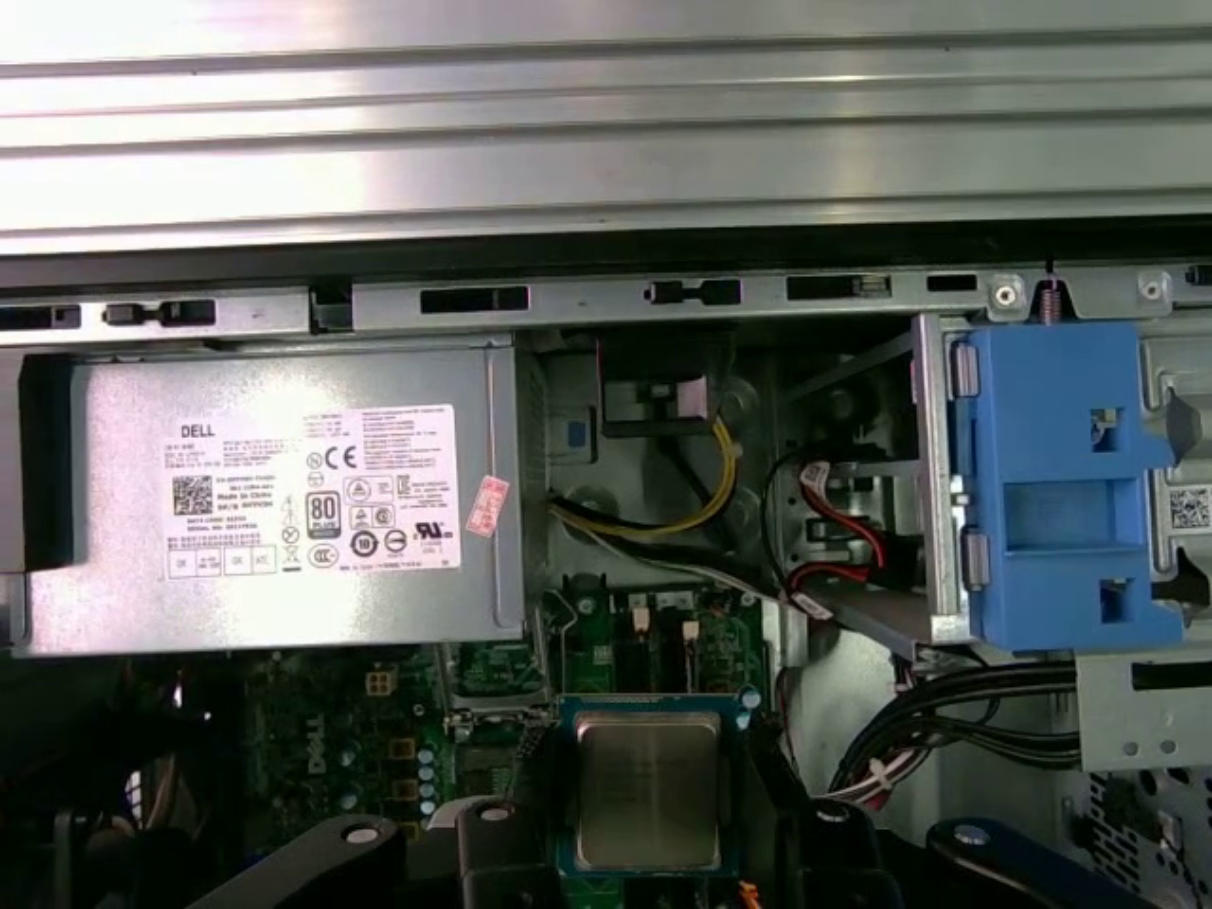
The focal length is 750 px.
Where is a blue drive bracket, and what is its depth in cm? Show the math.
Pixel: (1051, 483)
Edge pixels: (1057, 327), (1075, 650)
Span in pixels = √((1075 - 1057)² + (650 - 327)²) = 324 px
Physical span ≈ 8.1 cm
Distance = focal length × physical span / span in pixels = 750 × 8.1 / 324 = 18.8 cm
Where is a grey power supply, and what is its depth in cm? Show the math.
Pixel: (267, 493)
Edge pixels: (273, 353), (284, 646)
Span in pixels = √((284 - 273)² + (646 - 353)²) = 293 px
Physical span ≈ 7.7 cm
Distance = focal length × physical span / span in pixels = 750 × 7.7 / 293 = 19.7 cm
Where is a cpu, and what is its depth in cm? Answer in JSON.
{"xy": [648, 784], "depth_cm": 15.6}
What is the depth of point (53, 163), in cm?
35.5
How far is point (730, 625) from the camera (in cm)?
33.6
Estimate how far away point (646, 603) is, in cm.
33.6
